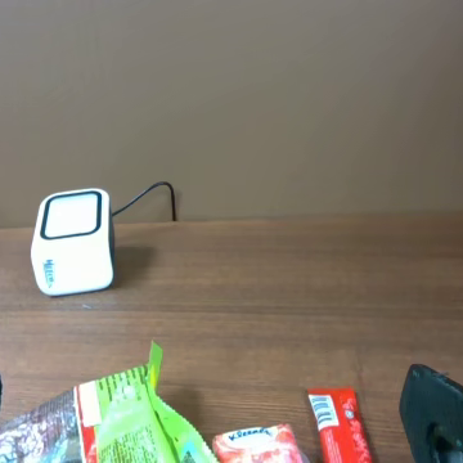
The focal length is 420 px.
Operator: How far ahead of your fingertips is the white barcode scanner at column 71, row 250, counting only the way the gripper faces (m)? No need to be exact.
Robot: 0.35 m
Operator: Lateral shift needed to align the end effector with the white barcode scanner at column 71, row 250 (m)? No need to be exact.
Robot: left 0.15 m
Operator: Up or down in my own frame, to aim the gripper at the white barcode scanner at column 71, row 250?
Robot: down
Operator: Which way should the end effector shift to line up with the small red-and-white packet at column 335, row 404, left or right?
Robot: right
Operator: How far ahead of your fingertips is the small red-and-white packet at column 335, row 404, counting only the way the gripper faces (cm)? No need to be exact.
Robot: 15 cm
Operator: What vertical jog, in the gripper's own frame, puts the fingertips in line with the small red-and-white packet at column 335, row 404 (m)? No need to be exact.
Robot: down 0.17 m
